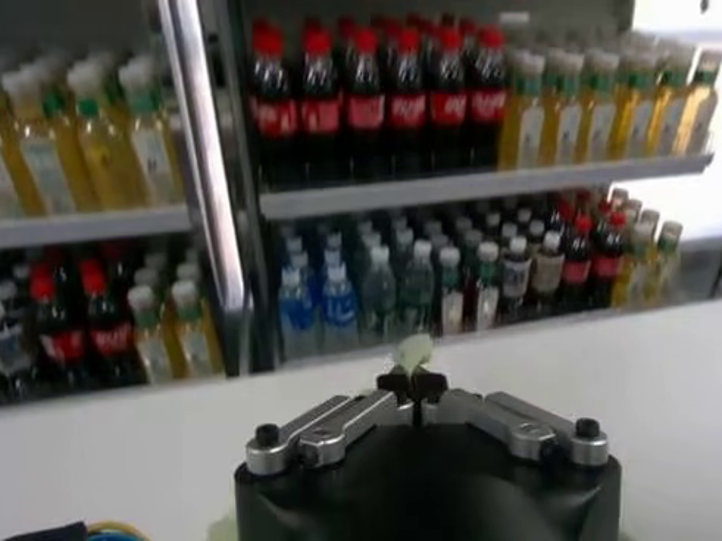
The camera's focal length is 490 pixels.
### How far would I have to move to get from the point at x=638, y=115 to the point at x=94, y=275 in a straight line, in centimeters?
101 centimeters.

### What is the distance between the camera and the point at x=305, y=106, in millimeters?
773 millimeters.

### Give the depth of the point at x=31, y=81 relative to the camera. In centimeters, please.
71 centimeters.

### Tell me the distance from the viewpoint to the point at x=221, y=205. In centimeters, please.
69 centimeters.

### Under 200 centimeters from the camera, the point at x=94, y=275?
Yep.

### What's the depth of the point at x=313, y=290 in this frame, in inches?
37 inches.

